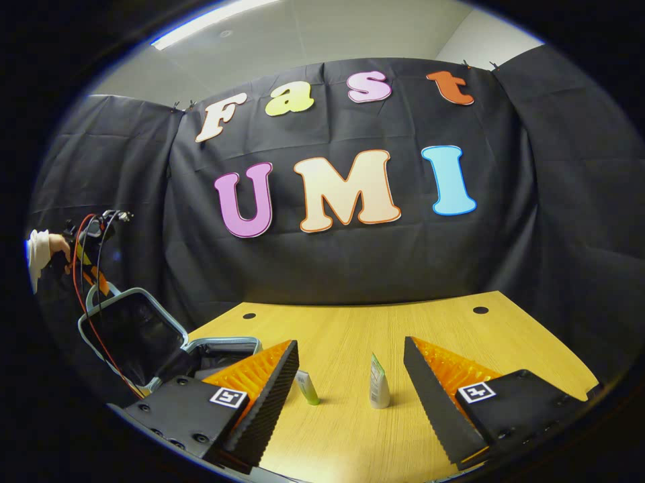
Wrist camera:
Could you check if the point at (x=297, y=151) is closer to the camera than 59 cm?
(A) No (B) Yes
(A) No

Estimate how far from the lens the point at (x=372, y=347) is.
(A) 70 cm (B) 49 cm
(B) 49 cm

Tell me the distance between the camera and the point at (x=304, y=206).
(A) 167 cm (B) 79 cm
(B) 79 cm

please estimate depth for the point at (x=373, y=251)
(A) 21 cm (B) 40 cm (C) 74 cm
(C) 74 cm

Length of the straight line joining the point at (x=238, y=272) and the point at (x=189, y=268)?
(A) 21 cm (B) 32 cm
(B) 32 cm

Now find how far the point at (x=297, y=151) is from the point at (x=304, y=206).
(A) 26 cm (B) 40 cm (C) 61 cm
(A) 26 cm

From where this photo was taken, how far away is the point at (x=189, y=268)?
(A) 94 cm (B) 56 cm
(A) 94 cm

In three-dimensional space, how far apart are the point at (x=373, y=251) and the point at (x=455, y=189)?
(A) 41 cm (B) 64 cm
(A) 41 cm

